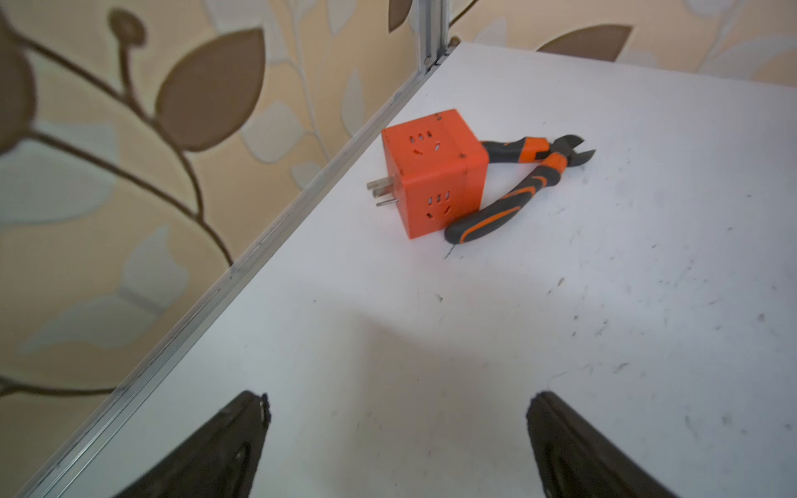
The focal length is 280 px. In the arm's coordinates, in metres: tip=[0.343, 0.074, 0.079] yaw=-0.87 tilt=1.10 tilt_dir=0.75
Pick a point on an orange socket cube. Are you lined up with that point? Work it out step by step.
Orange socket cube: pixel (433, 172)
Spot straight below the gripper: (408, 426)
Gap right in the image: about 0.021 m
Gap up in the image: about 0.125 m
Image right, in the arm's axes = (cos(yaw), sin(yaw)) = (cos(-0.87), sin(-0.87)) = (0.645, -0.764)
Image up, in the arm's axes = (-sin(yaw), cos(yaw)) = (0.764, 0.645)
Move = gap right * image right + gap up * image up = 0.021 * (0.645, -0.764) + 0.125 * (0.764, 0.645) = (0.109, 0.065) m
Target = tip + move = (0.343, 0.074) + (0.109, 0.065) = (0.452, 0.139) m
Length of the move = sqrt(0.109^2 + 0.065^2) = 0.127 m
Lined up (within 0.02 m)? 0.127 >= 0.02, so no
